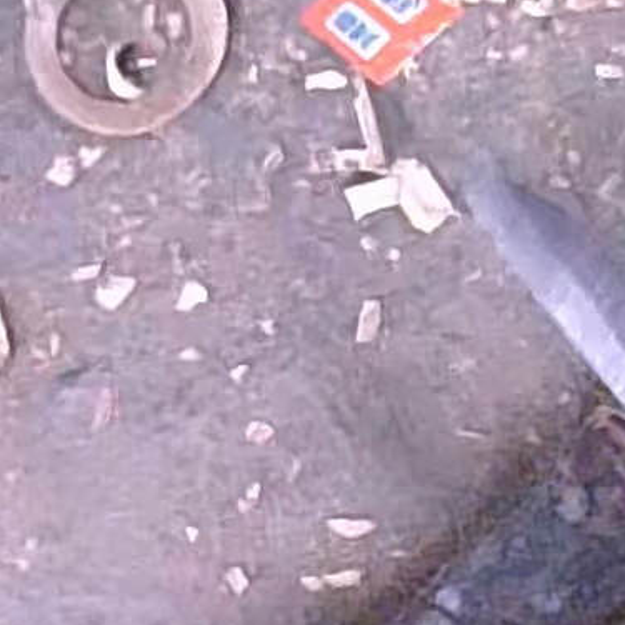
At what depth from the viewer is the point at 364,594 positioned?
0.532 m

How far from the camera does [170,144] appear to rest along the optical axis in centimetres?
57.6

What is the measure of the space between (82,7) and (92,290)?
0.446 ft

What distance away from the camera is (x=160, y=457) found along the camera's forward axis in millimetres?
554

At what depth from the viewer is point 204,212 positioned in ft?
1.868

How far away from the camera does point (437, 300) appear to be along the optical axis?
550mm

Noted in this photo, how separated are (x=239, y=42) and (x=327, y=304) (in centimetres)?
13.2

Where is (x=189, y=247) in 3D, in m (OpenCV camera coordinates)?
(-0.055, -0.030, 0.568)

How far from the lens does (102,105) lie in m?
0.581

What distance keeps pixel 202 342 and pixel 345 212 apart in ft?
0.282

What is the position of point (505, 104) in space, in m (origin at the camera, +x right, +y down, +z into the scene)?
(0.089, -0.096, 0.562)

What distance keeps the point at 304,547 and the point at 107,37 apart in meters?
0.252

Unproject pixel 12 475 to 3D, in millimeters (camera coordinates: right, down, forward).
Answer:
(-129, 70, 560)

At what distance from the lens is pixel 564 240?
547 millimetres

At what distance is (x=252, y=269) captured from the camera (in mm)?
562

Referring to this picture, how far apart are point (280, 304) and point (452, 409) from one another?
0.090 m

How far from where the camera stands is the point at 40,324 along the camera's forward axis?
22.48 inches
